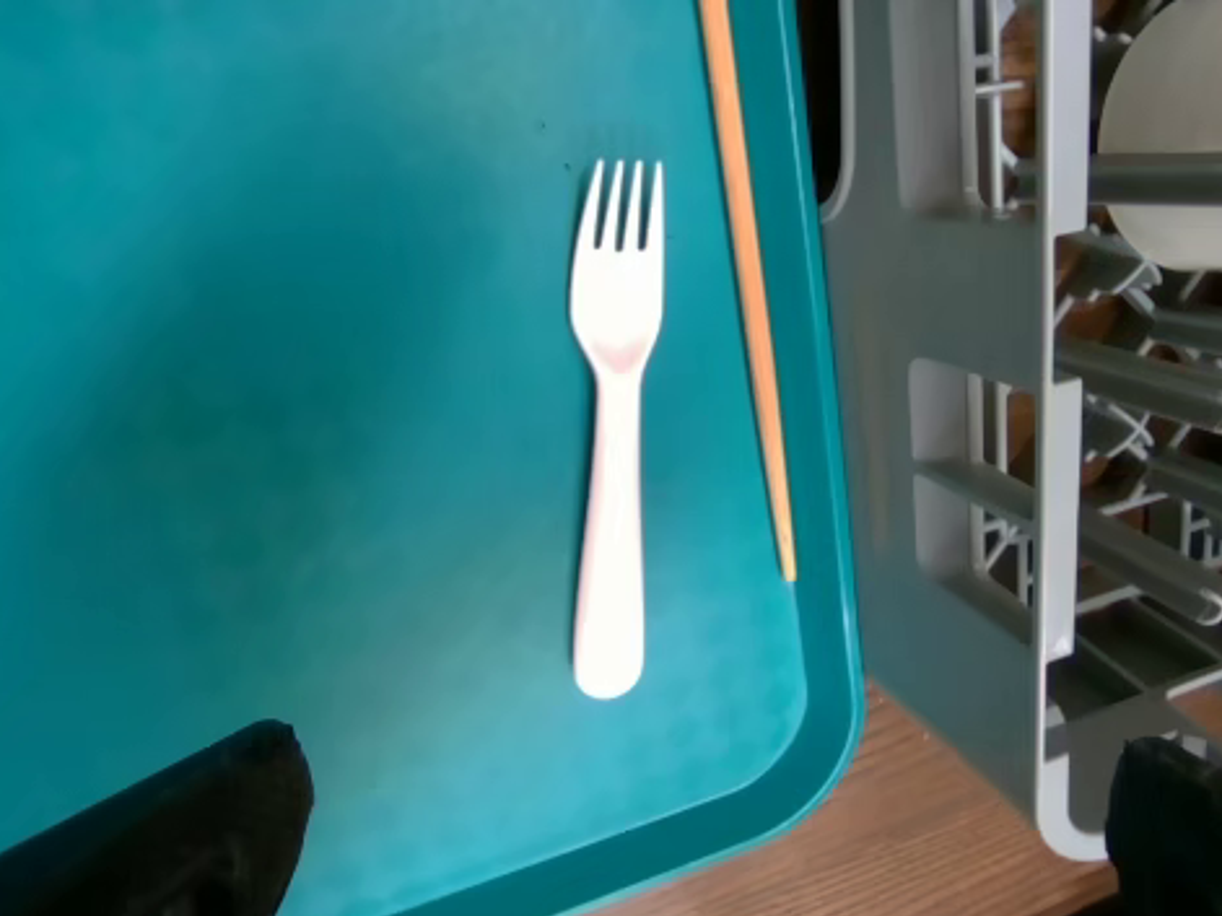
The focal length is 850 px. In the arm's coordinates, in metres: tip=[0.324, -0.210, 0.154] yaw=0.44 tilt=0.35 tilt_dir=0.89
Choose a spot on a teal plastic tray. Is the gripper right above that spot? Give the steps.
Teal plastic tray: pixel (237, 390)
Spot straight below the gripper: (532, 425)
Error right in the image ~ -0.074 m
Error up in the image ~ 0.015 m
Image right, in the arm's axes = (cos(yaw), sin(yaw)) = (cos(0.44), sin(0.44)) = (0.905, 0.426)
Image up, in the arm's axes = (-sin(yaw), cos(yaw)) = (-0.426, 0.905)
Move = error right * image right + error up * image up = -0.074 * (0.905, 0.426) + 0.015 * (-0.426, 0.905) = (-0.073, -0.018) m
New position = tip + move = (0.324, -0.210) + (-0.073, -0.018) = (0.251, -0.228) m
Length of the move = sqrt((-0.073)**2 + (-0.018)**2) = 0.075 m
Lined up (within 0.02 m)? 0.075 >= 0.02, so no
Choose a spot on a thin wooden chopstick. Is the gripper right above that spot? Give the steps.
Thin wooden chopstick: pixel (779, 476)
Spot straight below the gripper: (532, 425)
Error right in the image ~ 0.075 m
Error up in the image ~ -0.021 m
Image right, in the arm's axes = (cos(yaw), sin(yaw)) = (cos(0.44), sin(0.44)) = (0.905, 0.426)
Image up, in the arm's axes = (-sin(yaw), cos(yaw)) = (-0.426, 0.905)
Move = error right * image right + error up * image up = 0.075 * (0.905, 0.426) + (-0.021) * (-0.426, 0.905) = (0.077, 0.013) m
New position = tip + move = (0.324, -0.210) + (0.077, 0.013) = (0.401, -0.197) m
Length of the move = sqrt(0.077**2 + 0.013**2) = 0.078 m
Lined up (within 0.02 m)? 0.078 >= 0.02, so no
